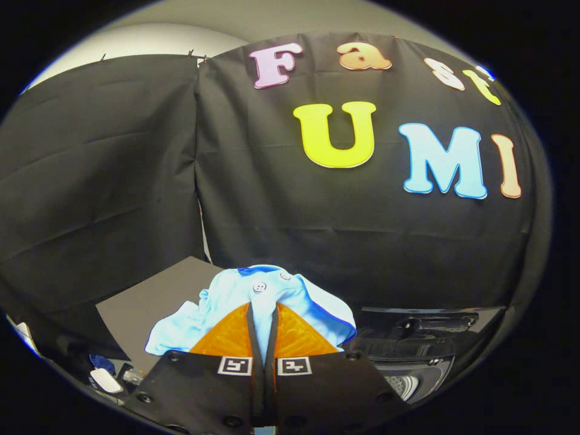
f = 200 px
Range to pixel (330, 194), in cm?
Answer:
77.3 cm
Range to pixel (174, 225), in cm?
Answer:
76.1 cm
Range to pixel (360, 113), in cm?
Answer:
63.2 cm
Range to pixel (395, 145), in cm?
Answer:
61.6 cm
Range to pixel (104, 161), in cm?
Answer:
47.6 cm
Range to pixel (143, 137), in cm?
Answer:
59.4 cm
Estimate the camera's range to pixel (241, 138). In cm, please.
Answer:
77.0 cm
